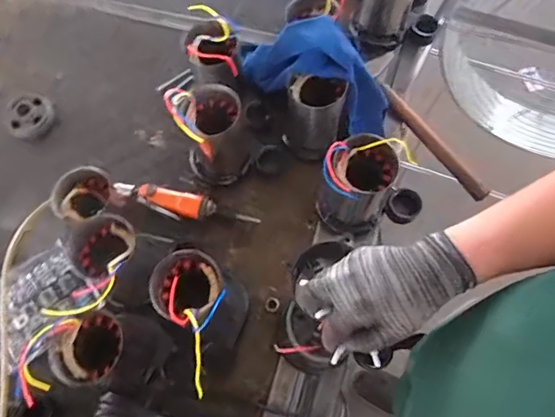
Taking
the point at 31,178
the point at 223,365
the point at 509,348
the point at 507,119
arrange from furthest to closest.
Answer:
the point at 507,119, the point at 31,178, the point at 223,365, the point at 509,348

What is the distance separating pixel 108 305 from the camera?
0.702m

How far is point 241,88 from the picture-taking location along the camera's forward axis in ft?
2.711

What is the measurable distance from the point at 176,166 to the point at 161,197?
73 millimetres

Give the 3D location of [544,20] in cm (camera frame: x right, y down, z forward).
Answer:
(68.7, -48.2, 116.6)

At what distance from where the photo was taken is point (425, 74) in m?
1.701

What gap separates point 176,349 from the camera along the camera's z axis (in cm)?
69.4

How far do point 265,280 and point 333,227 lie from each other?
0.474 ft

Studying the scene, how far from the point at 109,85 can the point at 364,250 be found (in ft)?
2.195

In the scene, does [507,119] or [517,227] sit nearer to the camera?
[517,227]

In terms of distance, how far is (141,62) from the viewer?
0.922 meters

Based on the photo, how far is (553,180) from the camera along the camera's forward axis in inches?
17.84

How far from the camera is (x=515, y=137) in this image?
1.380 m

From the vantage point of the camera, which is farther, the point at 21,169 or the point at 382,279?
the point at 21,169

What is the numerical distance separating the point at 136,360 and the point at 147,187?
0.936 feet

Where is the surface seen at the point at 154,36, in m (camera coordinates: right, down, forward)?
(-0.262, -0.365, 0.936)

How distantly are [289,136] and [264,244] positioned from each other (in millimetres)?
224

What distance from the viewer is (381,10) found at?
2.912 ft

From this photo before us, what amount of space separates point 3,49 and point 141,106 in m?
0.336

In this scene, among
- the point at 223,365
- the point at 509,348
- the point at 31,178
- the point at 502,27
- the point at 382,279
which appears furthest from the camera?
the point at 502,27

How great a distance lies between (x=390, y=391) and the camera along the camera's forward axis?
1354mm

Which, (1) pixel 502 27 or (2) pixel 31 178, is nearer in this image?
(2) pixel 31 178

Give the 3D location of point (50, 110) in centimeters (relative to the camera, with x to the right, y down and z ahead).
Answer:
(-45.1, -19.4, 86.8)
